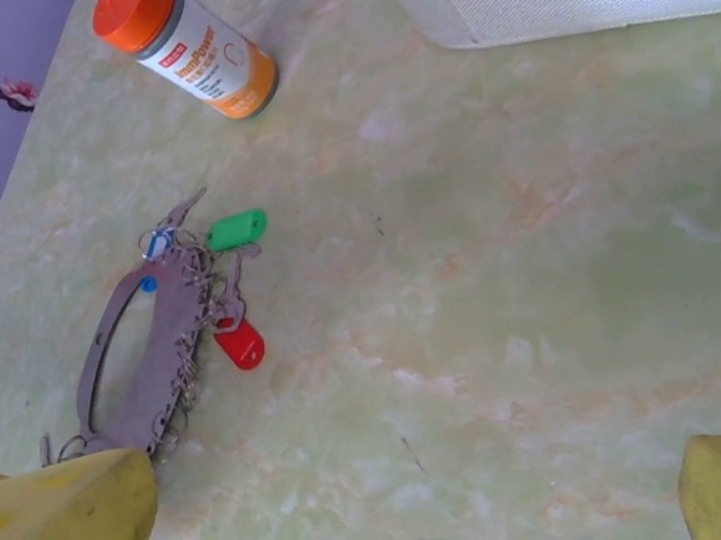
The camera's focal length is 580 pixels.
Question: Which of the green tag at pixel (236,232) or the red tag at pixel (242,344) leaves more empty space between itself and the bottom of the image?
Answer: The green tag.

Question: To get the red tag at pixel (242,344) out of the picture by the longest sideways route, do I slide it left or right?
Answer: Right.

